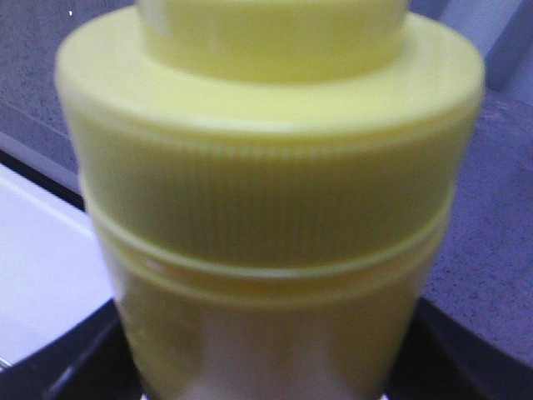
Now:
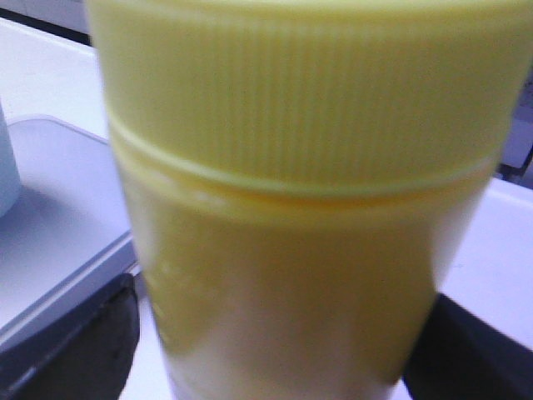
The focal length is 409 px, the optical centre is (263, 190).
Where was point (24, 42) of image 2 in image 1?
out of view
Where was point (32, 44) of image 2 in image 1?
out of view
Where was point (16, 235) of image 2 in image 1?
out of view
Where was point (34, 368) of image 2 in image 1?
on the gripper
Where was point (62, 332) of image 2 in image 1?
on the gripper
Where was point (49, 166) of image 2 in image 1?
out of view
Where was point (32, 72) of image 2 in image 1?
out of view
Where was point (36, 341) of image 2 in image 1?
on the gripper
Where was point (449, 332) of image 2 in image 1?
on the gripper
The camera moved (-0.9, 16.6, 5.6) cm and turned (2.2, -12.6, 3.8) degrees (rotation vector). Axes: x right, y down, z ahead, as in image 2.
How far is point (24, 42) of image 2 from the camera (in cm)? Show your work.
Same point in image 1: out of view, so can't triangulate
Depth ~ 48.4 cm
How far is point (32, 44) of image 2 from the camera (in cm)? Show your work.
Same point in image 1: out of view, so can't triangulate
Depth ~ 47.8 cm
